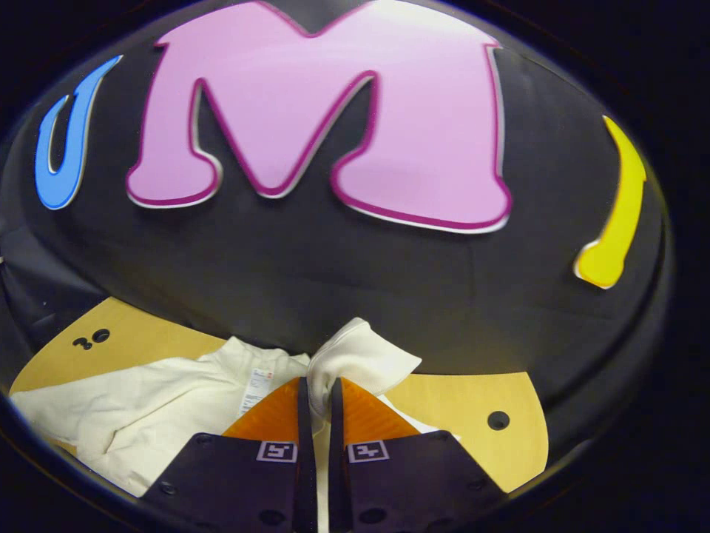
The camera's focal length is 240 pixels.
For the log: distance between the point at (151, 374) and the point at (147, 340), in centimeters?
12.1 cm
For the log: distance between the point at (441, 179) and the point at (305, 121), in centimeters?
11.9 cm
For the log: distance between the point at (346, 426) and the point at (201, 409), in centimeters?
29.8 cm
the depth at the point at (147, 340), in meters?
0.324 m
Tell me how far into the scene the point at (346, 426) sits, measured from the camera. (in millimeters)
78 mm
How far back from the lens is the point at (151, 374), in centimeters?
24.7 cm
